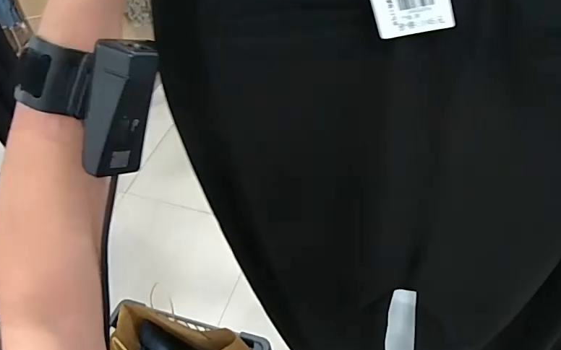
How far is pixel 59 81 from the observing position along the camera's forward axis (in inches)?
8.27

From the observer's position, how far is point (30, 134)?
217mm

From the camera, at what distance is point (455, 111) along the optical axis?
288mm

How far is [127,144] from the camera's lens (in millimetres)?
216

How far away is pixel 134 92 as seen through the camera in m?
0.202

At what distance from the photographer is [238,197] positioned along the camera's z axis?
0.390 m

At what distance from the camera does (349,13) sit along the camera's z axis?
0.256 m
